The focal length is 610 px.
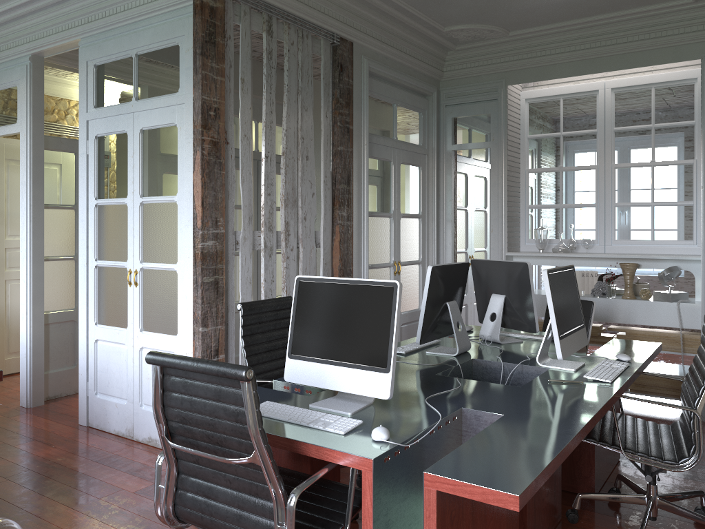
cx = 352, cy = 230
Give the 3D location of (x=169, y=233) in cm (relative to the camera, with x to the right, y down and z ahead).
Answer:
(-117, 2, 388)

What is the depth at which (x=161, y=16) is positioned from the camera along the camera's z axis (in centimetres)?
391

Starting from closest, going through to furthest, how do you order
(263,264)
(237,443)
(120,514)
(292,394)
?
(237,443) < (292,394) < (120,514) < (263,264)

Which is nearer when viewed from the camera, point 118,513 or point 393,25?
point 118,513

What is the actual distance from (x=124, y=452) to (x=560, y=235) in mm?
3696

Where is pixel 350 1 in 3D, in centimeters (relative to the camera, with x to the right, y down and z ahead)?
(-2, -158, 420)

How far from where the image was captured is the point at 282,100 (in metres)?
6.05

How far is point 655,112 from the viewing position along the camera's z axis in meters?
4.98

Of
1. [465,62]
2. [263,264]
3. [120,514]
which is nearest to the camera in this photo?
[120,514]

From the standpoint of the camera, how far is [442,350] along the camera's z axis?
3.31 metres

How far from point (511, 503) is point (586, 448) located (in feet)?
6.27

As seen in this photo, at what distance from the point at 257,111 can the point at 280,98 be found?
0.96 feet

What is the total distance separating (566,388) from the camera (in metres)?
2.56

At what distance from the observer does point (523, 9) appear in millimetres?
4433

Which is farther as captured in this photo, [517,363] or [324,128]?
[324,128]

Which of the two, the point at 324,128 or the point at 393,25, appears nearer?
the point at 324,128

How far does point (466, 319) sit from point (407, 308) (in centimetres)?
127

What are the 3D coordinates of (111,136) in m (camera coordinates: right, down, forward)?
(-1.66, -0.65, 4.21)

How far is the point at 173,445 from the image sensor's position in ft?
6.06

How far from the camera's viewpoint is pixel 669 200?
194 inches

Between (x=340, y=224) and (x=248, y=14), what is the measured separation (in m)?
1.54

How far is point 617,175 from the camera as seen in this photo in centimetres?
514

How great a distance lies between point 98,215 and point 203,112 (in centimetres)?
151
